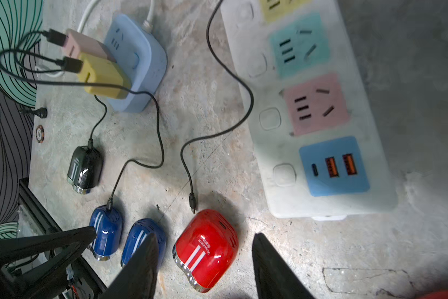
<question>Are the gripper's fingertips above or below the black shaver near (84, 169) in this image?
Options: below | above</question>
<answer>below</answer>
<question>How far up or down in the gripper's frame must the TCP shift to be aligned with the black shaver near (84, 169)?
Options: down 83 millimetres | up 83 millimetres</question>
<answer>down 83 millimetres</answer>
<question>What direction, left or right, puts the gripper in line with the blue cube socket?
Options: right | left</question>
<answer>left</answer>
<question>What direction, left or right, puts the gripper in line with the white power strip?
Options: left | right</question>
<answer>right</answer>
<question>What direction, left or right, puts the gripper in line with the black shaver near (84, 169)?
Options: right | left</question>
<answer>left</answer>
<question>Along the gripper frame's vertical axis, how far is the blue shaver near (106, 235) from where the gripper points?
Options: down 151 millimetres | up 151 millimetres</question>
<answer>down 151 millimetres</answer>
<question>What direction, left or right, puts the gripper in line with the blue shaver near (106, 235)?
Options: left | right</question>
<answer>left</answer>
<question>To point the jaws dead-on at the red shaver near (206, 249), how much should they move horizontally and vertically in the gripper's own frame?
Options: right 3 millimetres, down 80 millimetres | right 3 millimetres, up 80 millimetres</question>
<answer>right 3 millimetres, down 80 millimetres</answer>
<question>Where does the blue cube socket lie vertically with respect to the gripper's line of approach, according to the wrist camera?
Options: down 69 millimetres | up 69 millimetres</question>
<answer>up 69 millimetres</answer>
